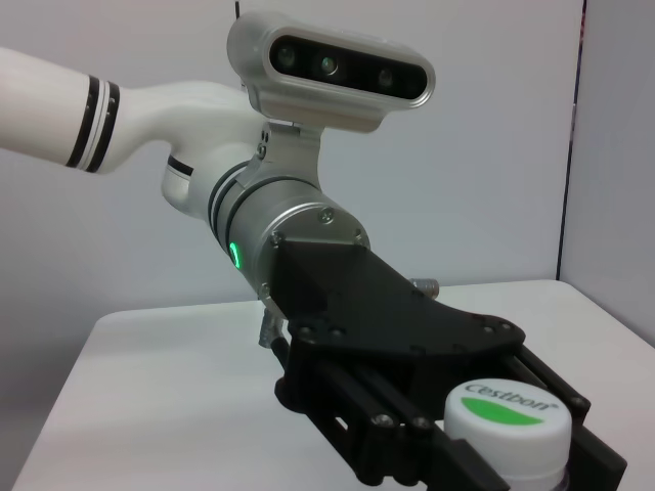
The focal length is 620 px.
Camera distance of the spot at x=88, y=60?
(A) 104 cm
(B) 66 cm
(C) 165 cm
(D) 42 cm
Answer:
B
Camera distance of the spot at x=408, y=44?
(A) 143 cm
(B) 70 cm
Answer:
B
Camera distance of the spot at x=498, y=235?
(A) 80 cm
(B) 44 cm
(C) 24 cm
Answer:
A
Camera distance of the spot at x=72, y=244?
(A) 250 cm
(B) 466 cm
(C) 72 cm
(D) 135 cm
Answer:
C
Camera distance of the spot at x=342, y=86?
(A) 49 cm
(B) 28 cm
Answer:
B
Camera distance of the spot at x=175, y=223?
(A) 73 cm
(B) 128 cm
Answer:
A
Need depth of the spot at x=316, y=45 from the camera.
(A) 7 cm
(B) 14 cm
(C) 4 cm
(D) 27 cm
Answer:
D
Can you measure the spot at x=175, y=223 to the spot at x=316, y=45?
(A) 102 cm
(B) 50 cm
Answer:
B
